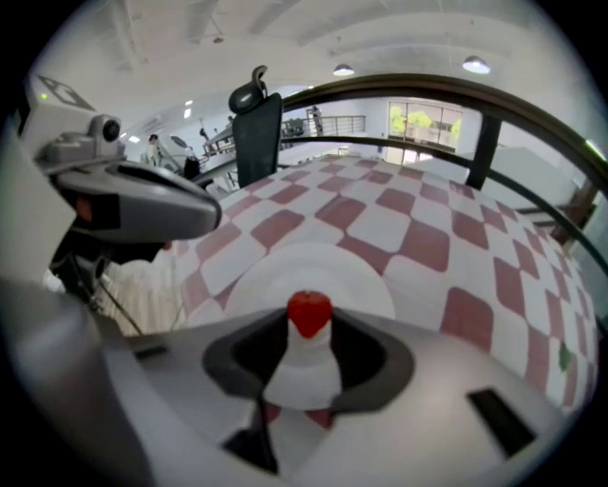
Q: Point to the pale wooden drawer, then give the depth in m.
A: no pale wooden drawer in view
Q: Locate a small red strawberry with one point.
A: (x=310, y=312)
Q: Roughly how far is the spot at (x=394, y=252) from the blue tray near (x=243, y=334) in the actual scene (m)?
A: not in view
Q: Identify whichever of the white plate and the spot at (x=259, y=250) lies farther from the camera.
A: the spot at (x=259, y=250)
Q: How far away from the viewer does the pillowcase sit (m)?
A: no pillowcase visible
